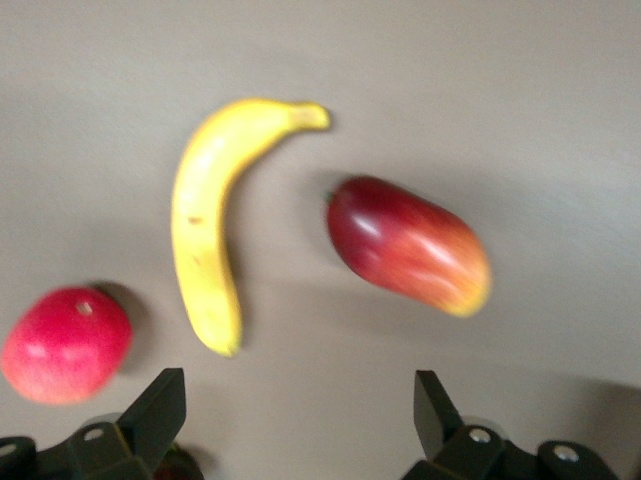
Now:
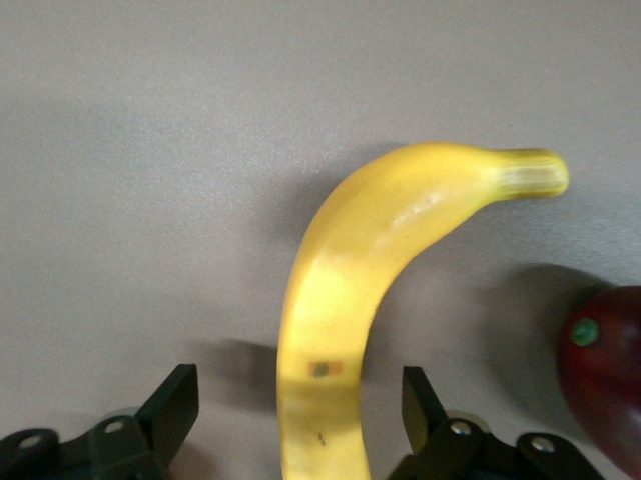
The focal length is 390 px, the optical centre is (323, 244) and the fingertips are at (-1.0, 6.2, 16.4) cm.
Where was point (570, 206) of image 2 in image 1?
[343, 136]
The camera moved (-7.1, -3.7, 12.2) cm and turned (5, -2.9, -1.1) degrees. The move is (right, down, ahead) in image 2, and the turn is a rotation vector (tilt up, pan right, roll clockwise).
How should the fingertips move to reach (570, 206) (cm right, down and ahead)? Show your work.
Same point in image 1: (343, 136)
Lens distortion: small
Corrected for the turn = (343, 136) rotated by (-5, 2.9, 1.1) degrees = (364, 172)
Shift in x = 364 - 570 = -206 px
Pixels from centre = 364 - 323 = 41 px
Depth = (focal length * move right - pixels from centre * move ahead) / shift = (390 * (-7.1) - 41 * 12.2) / (-206) = (-2769 - 500.2) / (-206) = -3269.2 / (-206) = 15.9 cm
Right of the camera = (x - centre x) * depth / focal length = (570 - 323) * 15.9 / 390 = 10.1 cm
Down from the camera = (y - centre y) * depth / focal length = (206 - 244) * 15.9 / 390 = -1.5 cm
From the fingertips = (right, down, depth) - fingertips = (10.1, -1.5, 15.9) - (-1.0, 6.2, 16.4) = (11.1, -7.7, -0.5) cm
Between the fingers? no
